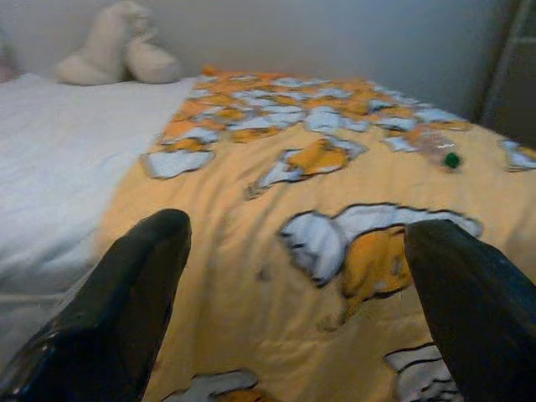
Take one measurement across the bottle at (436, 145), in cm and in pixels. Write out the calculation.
Physical size ≈ 5.7 cm
Endpoints: (427, 157), (445, 136)
Size in pixels = √((445 - 427)² + (157 - 136)²) = 28 px
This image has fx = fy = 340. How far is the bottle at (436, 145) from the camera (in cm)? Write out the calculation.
Distance from the camera = focal length · physical size / size in pixels = 340 · 5.7 / 28 = 69.2 cm
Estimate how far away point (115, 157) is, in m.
0.686
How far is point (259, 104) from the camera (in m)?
1.071
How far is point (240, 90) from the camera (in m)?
1.258
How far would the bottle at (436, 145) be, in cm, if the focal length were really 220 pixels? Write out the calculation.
Distance from the camera = focal length · physical size / size in pixels = 220 · 5.7 / 28 = 44.8 cm
